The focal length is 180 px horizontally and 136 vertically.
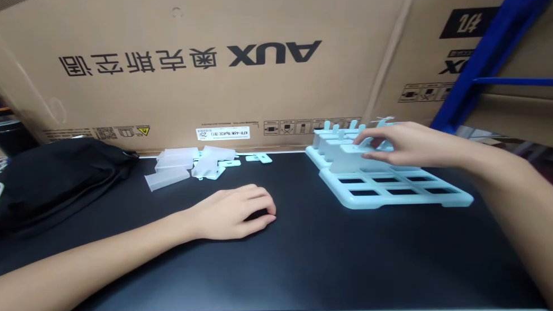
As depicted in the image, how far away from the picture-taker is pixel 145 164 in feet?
1.330

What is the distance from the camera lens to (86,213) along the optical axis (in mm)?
266

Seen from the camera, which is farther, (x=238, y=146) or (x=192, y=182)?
(x=238, y=146)

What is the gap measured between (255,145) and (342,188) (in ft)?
0.808

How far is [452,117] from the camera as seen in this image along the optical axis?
1.794ft

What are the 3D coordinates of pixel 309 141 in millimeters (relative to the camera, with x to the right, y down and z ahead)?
(91, -55, 551)

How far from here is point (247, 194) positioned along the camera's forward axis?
0.282 meters

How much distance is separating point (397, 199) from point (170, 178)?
0.419 meters

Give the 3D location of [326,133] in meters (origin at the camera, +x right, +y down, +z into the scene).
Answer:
(0.114, -0.070, 0.456)

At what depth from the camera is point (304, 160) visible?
1.629 feet

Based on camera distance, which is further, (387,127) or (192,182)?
(192,182)

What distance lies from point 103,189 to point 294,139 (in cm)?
47.7

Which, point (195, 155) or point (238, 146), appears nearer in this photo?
point (195, 155)

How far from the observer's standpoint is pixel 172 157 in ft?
1.357

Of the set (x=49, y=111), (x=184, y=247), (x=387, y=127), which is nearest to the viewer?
(x=184, y=247)

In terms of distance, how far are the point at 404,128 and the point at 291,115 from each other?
0.249 m

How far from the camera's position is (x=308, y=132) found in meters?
0.508

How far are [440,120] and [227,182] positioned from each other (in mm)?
582

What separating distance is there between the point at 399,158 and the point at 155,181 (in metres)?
0.424

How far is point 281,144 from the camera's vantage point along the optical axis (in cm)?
51.2

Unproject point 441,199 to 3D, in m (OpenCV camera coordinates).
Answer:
(0.258, 0.089, 0.370)

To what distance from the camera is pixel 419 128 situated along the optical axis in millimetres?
281

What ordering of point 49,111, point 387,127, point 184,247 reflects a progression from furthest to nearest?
point 49,111
point 387,127
point 184,247
